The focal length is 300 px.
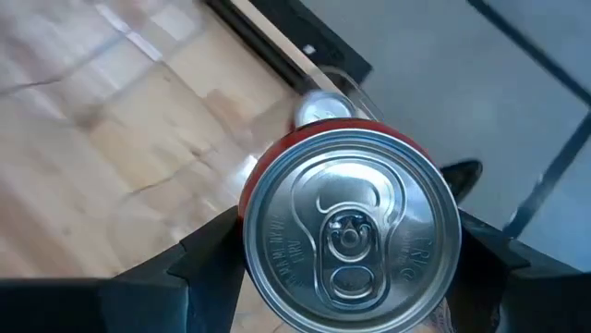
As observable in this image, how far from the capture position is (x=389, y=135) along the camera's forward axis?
0.07m

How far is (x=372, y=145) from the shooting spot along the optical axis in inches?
2.75

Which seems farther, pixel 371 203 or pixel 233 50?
pixel 233 50

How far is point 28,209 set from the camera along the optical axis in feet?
1.09

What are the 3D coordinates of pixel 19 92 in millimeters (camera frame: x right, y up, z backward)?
(-334, 88, -353)

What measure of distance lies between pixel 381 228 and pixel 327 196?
0.01m

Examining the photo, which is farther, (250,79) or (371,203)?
(250,79)

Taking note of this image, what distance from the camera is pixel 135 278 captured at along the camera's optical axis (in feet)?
0.19

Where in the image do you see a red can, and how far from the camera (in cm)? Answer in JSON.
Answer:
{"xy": [351, 227], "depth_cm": 7.0}

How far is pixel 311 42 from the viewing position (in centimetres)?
40.4

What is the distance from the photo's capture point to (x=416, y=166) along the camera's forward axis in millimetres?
71

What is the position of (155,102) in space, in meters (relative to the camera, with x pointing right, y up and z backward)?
(-0.179, 0.080, -0.368)

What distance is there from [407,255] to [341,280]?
17mm

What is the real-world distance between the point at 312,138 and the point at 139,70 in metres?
0.38

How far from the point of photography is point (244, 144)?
37.0 centimetres

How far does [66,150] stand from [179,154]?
13.0 cm

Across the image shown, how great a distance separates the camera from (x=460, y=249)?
7.6 centimetres
